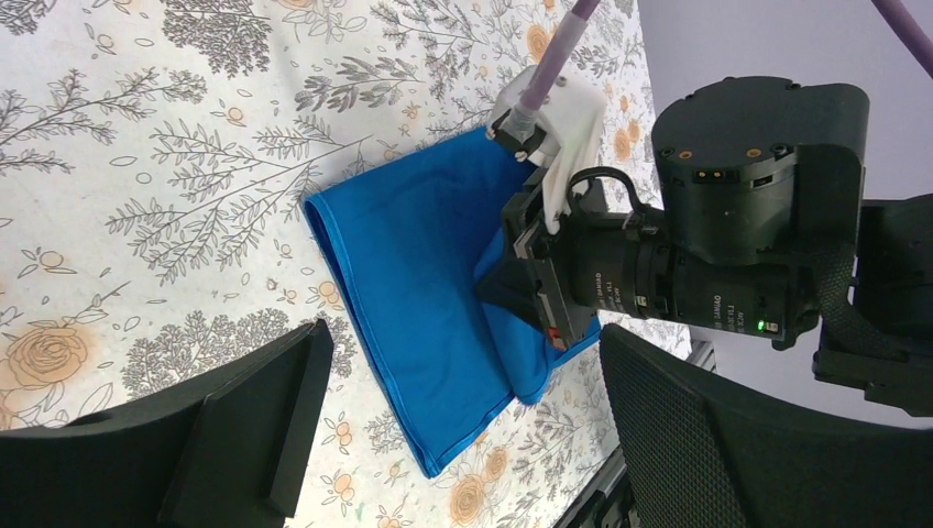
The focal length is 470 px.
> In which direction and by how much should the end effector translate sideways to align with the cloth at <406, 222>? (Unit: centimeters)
Left 4.4 centimeters
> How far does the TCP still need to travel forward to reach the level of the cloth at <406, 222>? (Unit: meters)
About 0.172 meters
